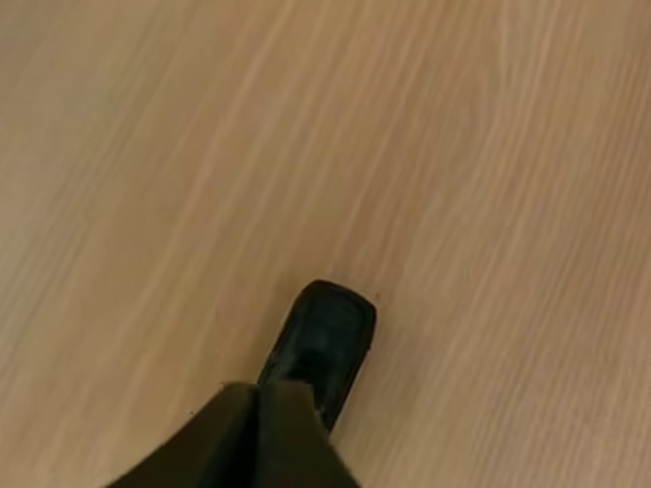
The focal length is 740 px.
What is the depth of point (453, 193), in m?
0.35
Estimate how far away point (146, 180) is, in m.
0.32
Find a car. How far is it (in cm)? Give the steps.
Pixel: (328, 341)
Edges: (281, 333), (358, 369)
Apparent size = sqrt((358 - 281)^2 + (369 - 333)^2) = 85 px
True size ≈ 3.4 cm
Depth = focal length * true size / apparent size = 740 * 3.4 / 85 = 29.6 cm
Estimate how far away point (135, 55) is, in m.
0.34
